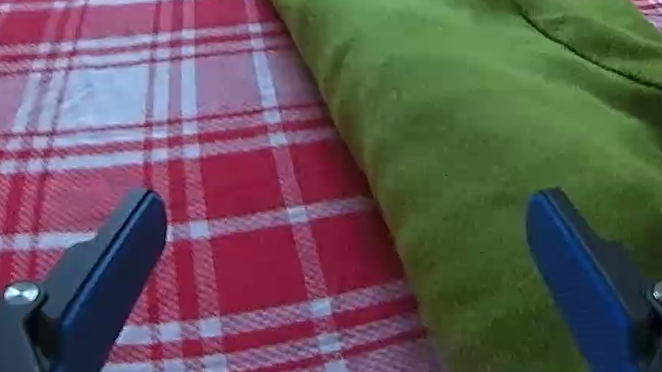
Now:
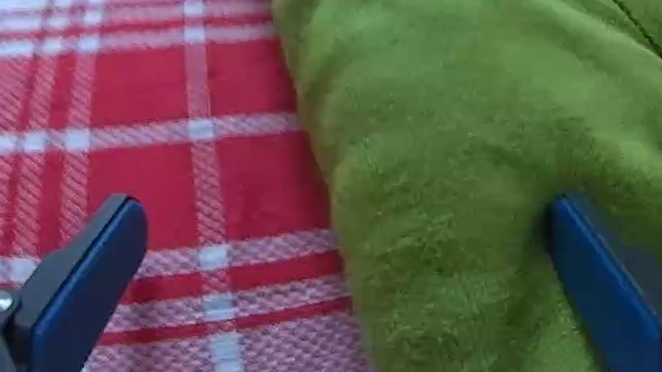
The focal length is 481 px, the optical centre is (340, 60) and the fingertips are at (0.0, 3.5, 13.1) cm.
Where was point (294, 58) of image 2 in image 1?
[355, 148]
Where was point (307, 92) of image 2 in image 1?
[371, 175]
